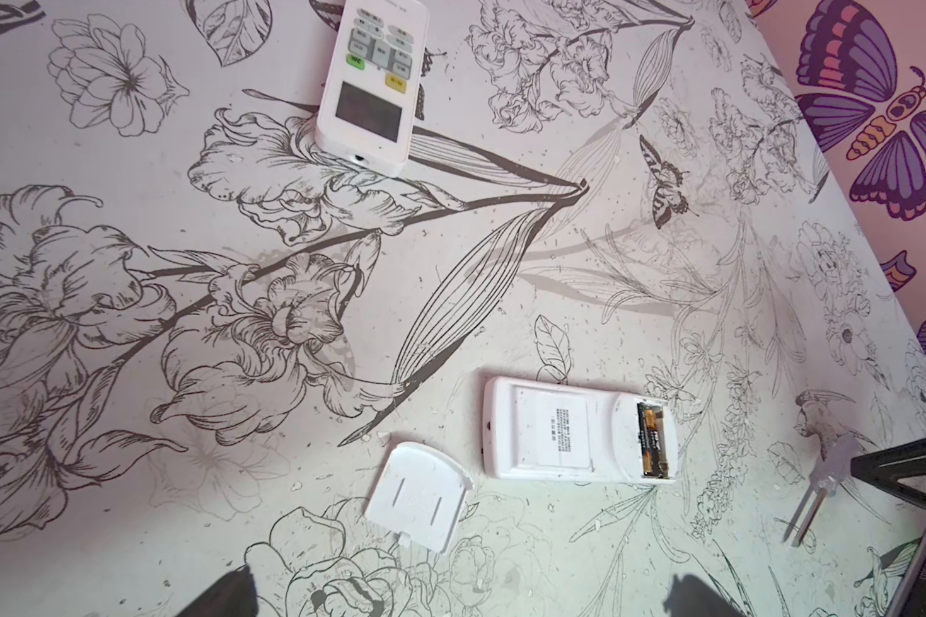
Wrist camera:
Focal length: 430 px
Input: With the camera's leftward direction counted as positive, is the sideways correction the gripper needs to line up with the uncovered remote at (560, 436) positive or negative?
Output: Negative.
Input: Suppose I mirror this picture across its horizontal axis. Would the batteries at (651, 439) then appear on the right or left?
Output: Right.
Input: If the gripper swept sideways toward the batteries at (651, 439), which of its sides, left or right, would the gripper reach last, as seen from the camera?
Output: Right.
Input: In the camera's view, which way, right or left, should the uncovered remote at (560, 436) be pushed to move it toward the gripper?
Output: Left.
